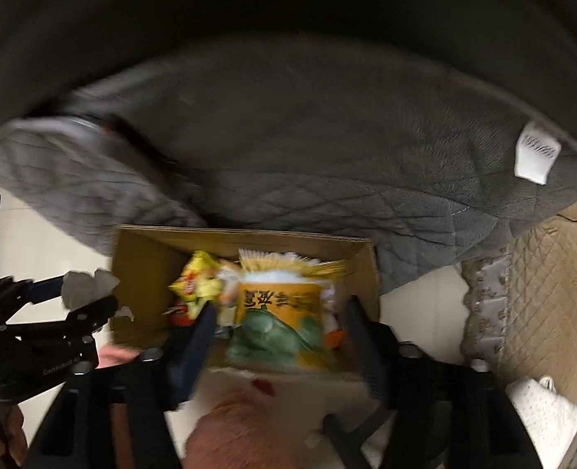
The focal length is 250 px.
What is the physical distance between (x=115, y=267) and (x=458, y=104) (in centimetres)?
42.5

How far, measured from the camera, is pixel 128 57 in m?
0.06

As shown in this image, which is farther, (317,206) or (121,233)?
(121,233)

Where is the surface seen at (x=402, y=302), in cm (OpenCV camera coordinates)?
(31.6, 18.4, 63.5)

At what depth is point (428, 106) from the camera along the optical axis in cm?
8.8

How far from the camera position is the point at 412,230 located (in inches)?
9.52

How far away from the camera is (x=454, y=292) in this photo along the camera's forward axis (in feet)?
2.09

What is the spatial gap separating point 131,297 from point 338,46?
1.431ft

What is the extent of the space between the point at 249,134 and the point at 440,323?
2.446 ft

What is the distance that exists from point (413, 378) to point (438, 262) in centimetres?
27.0

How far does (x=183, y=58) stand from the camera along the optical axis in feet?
0.23

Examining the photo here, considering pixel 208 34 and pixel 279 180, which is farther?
pixel 279 180

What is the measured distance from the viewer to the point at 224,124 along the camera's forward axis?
0.382 ft

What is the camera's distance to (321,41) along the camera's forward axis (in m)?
0.07

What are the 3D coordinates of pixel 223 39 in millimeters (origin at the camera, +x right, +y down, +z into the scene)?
(-21, -66, 65)

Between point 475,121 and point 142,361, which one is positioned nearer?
point 142,361

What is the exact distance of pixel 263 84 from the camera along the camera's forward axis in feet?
0.29
